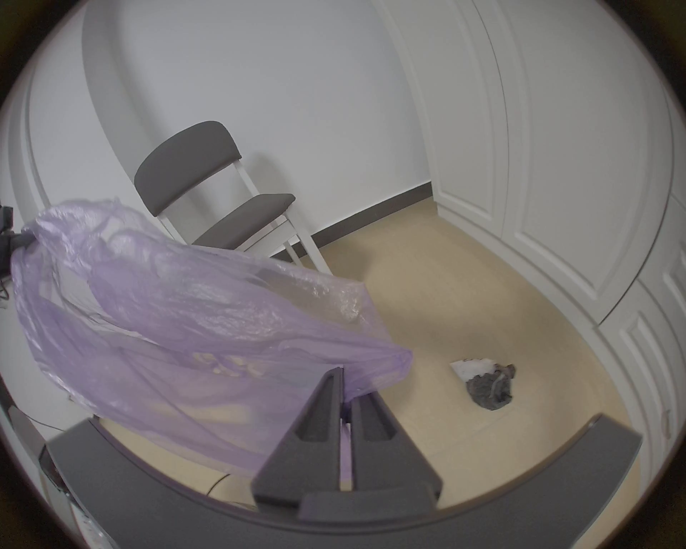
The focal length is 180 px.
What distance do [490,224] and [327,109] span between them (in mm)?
791

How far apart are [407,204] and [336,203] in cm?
41.0

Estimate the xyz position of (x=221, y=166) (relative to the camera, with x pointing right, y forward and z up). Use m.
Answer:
(-0.434, 0.527, 0.392)

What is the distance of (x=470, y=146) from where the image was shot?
0.414 m

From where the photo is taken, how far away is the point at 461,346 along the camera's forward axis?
42.1 centimetres

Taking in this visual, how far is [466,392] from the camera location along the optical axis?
1.121 feet

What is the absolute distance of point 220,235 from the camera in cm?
37.8

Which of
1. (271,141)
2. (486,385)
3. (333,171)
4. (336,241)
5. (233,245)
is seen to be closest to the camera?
(486,385)

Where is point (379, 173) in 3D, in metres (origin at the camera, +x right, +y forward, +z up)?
(0.188, 0.857, 0.521)

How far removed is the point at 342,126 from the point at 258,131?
370mm

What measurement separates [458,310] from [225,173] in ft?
3.512

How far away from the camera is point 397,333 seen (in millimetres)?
523

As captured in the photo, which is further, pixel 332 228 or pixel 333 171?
pixel 332 228

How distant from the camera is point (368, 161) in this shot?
0.810 metres

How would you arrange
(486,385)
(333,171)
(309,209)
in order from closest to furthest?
(486,385)
(333,171)
(309,209)

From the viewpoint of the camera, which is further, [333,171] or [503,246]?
[333,171]

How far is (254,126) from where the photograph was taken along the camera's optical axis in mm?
607

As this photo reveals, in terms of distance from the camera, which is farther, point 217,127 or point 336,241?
point 336,241

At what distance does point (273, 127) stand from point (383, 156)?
53.1cm

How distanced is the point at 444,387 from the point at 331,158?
0.956m

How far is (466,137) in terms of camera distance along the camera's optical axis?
1.329 feet

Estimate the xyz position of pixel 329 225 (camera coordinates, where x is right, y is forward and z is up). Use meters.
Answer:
(-0.073, 0.974, 0.272)

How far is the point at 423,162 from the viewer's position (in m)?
0.853
